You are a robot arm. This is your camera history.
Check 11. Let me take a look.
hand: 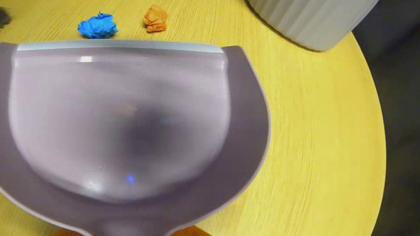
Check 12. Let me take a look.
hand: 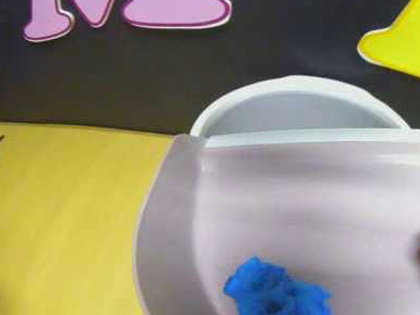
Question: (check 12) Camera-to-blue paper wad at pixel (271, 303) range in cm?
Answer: 14.8 cm

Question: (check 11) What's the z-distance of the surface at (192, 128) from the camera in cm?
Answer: 18.0 cm

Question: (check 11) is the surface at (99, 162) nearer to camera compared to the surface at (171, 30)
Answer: yes

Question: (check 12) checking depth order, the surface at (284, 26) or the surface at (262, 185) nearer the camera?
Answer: the surface at (262, 185)

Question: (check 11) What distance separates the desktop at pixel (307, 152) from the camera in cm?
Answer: 23.4 cm

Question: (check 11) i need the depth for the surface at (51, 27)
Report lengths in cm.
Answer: 19.9 cm

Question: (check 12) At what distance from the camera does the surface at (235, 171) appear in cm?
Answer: 20.0 cm

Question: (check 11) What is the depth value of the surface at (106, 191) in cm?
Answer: 14.0 cm

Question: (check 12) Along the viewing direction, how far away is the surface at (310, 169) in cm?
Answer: 17.8 cm

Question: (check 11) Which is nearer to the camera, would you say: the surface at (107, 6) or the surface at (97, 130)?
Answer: the surface at (97, 130)

